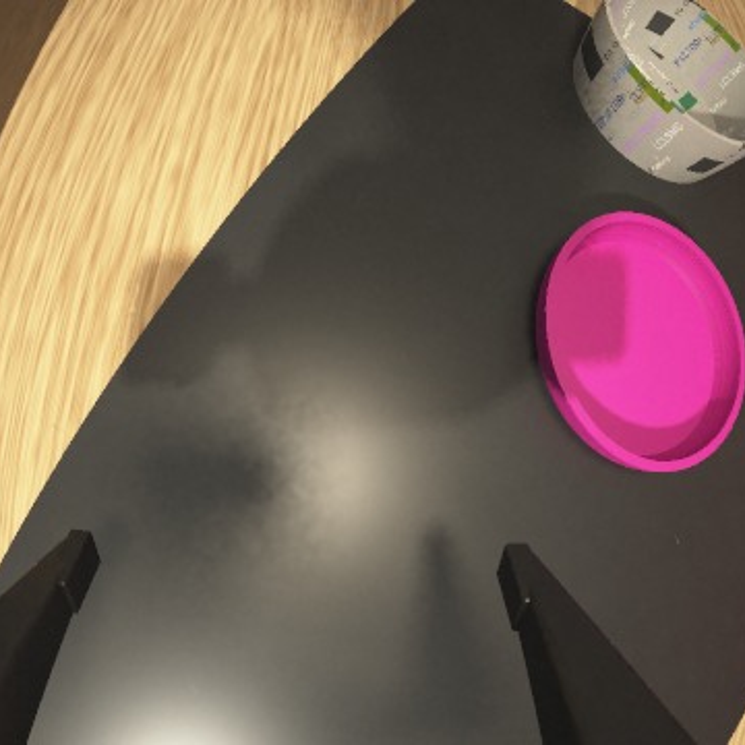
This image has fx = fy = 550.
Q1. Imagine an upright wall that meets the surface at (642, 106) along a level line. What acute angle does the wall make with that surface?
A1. 3°.

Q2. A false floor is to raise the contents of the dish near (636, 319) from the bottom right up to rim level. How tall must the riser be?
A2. 1.7 centimetres.

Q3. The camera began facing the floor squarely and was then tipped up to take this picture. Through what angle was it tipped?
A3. 14°.

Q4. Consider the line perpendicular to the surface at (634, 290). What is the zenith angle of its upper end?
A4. 0°.

